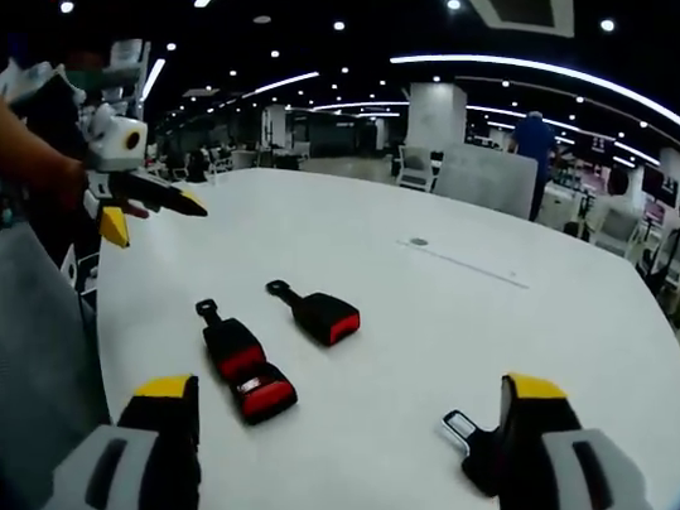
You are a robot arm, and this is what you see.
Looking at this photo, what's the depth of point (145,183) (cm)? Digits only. 26.2
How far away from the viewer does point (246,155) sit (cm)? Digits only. 564.3
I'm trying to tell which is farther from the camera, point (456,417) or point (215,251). point (215,251)
